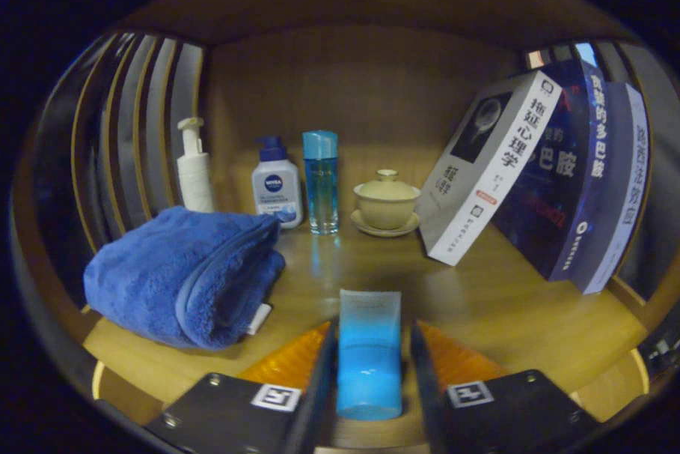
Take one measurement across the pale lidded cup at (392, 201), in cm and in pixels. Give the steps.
Real size: about 7.0 cm
Opposite edges: (356, 197), (416, 204)
Size in pixels = sqrt((416 - 356)^2 + (204 - 197)^2) = 60 px
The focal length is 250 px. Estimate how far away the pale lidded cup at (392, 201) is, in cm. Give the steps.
Depth = focal length * real size / size in pixels = 250 * 7.0 / 60 = 29.2 cm
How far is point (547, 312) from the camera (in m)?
0.160
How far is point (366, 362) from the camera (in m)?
0.101
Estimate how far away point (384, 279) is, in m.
0.217
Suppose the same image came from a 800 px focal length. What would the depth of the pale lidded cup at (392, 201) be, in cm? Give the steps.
Depth = focal length * real size / size in pixels = 800 * 7.0 / 60 = 93.3 cm
